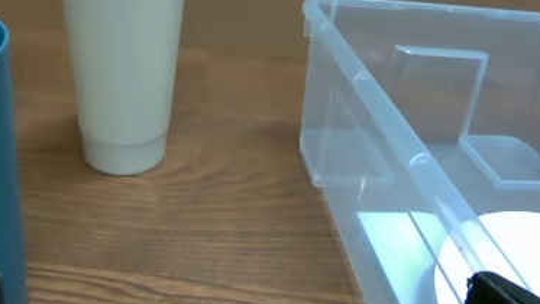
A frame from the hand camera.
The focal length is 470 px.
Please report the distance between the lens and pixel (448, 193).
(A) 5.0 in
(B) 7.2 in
B
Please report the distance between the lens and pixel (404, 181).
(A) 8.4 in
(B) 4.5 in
A
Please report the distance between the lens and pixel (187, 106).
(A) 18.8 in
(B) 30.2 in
A
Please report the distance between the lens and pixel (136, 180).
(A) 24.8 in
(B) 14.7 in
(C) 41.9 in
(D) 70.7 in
B
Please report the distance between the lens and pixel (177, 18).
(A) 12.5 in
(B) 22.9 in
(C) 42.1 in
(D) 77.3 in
A
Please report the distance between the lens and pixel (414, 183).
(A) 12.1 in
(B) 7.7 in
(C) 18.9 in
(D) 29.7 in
B
